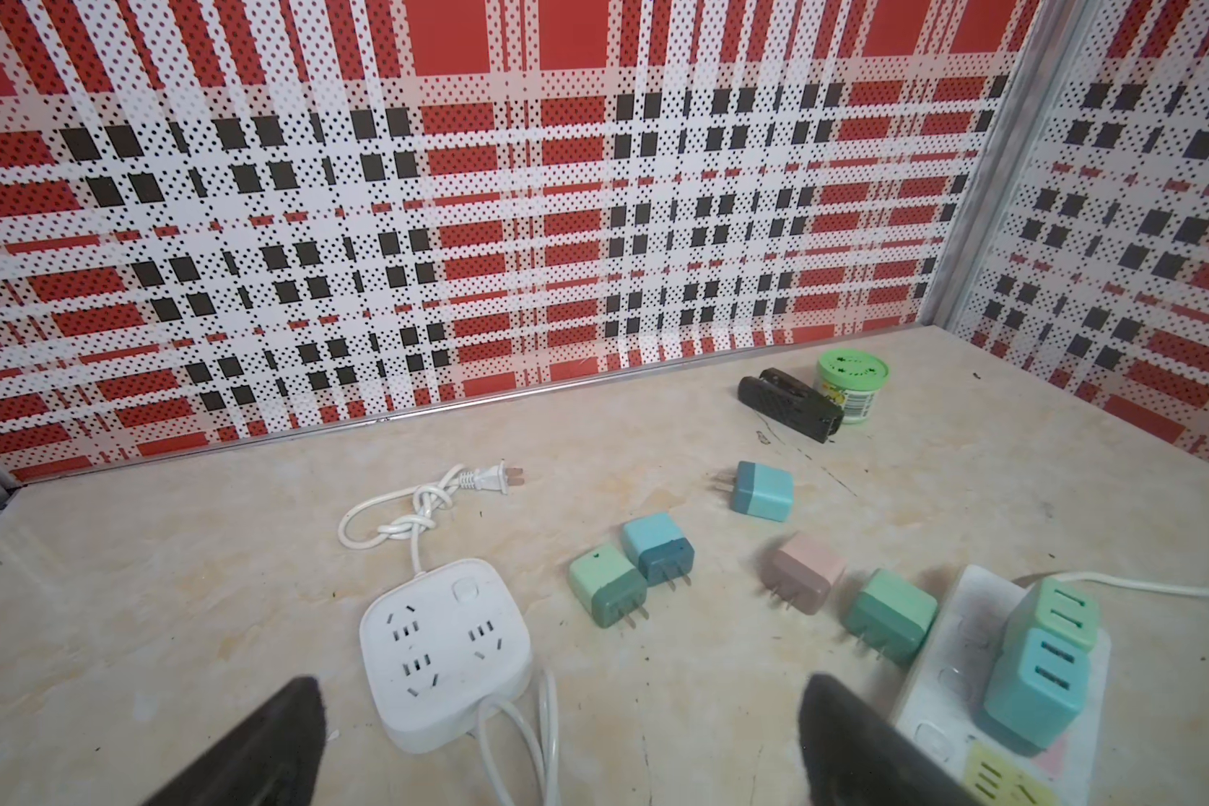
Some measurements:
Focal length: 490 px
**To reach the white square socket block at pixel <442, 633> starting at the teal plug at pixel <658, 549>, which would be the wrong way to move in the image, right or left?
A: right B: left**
A: right

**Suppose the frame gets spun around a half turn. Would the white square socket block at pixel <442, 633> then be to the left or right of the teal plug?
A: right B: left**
A: right

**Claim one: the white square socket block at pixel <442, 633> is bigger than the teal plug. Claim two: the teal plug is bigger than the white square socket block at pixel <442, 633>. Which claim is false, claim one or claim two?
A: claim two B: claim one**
A: claim two

